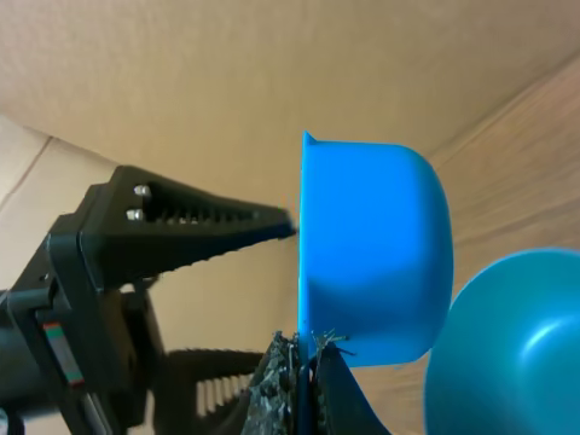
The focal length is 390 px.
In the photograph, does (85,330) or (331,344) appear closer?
(331,344)

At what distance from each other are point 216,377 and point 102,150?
73.5cm

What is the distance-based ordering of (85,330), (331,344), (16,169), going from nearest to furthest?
(331,344) → (85,330) → (16,169)

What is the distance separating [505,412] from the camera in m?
0.263

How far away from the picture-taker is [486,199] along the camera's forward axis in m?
0.425

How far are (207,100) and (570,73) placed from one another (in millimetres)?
463

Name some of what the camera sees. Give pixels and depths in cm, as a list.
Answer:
- scoop (371, 253): 9.9 cm

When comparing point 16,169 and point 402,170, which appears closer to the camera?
point 402,170

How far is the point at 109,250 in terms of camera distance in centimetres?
13.0

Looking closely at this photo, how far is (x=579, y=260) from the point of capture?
19.7cm

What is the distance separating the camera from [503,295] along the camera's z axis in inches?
10.25

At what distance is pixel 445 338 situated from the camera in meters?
0.276

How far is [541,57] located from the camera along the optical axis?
15.23 inches

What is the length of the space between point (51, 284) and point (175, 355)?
0.107 meters

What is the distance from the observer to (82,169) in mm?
830

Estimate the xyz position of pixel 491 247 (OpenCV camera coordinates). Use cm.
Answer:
(20.9, 3.1, 39.4)

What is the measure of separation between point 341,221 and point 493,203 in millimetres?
372

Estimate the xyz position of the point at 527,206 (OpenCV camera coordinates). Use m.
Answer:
(0.231, -0.011, 0.366)
